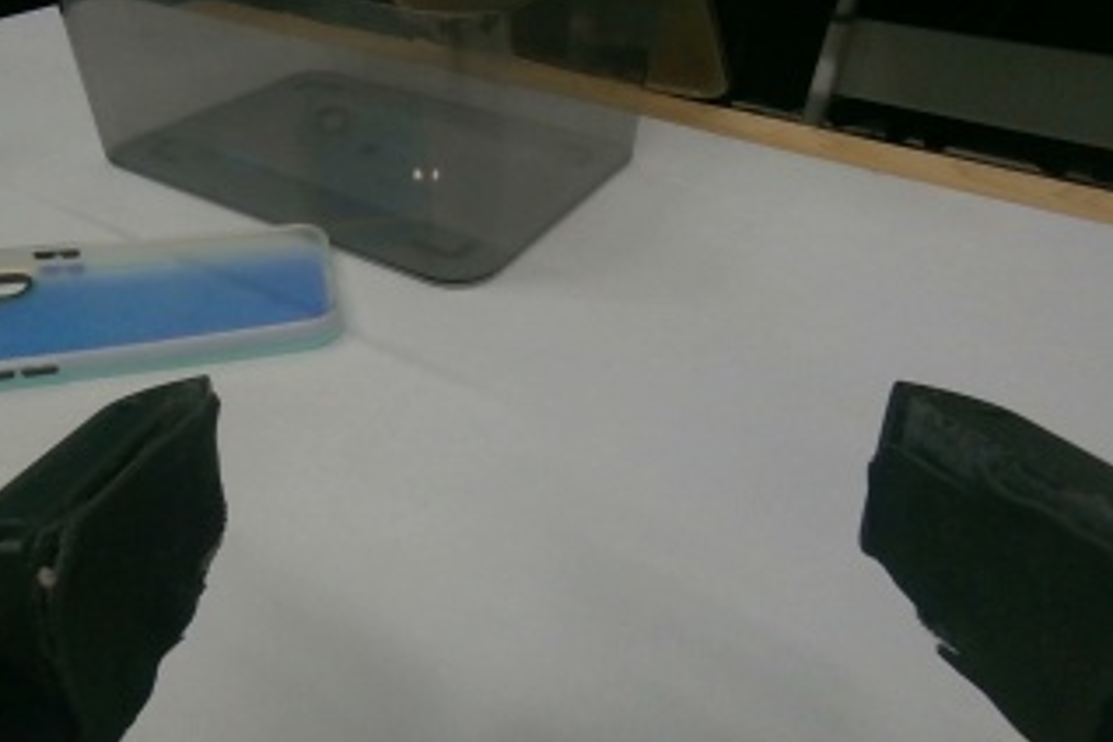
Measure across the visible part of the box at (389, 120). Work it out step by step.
True size ≈ 25.1 cm
Edge pixels: (96, 120), (635, 120)
Size in the image = 635 - 96 = 539 px
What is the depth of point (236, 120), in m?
0.30
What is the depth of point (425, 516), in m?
0.20
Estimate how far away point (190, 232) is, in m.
0.32
